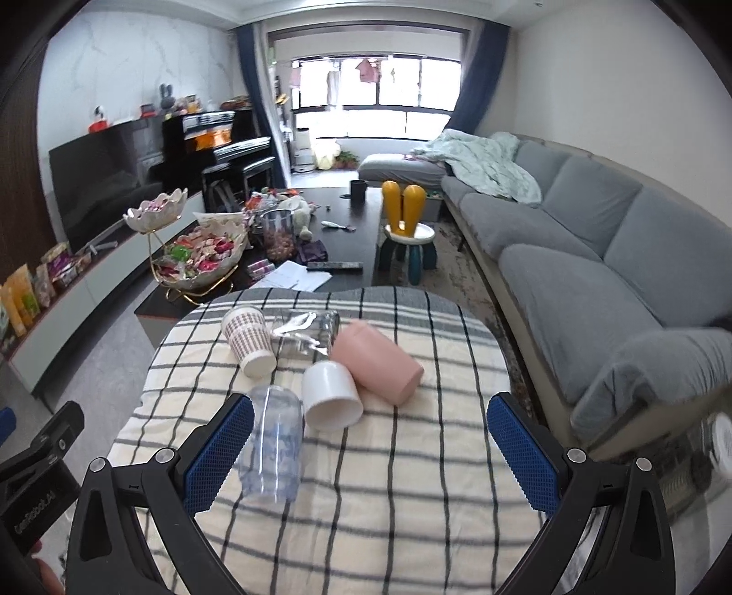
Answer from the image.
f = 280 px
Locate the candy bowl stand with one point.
(201, 256)
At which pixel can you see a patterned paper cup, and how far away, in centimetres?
(247, 341), 36.1 cm
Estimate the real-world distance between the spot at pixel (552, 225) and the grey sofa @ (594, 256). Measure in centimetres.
31.6 cm
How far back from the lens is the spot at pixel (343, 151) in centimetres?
414.8 cm
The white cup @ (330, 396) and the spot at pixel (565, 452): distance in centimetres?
25.2 cm
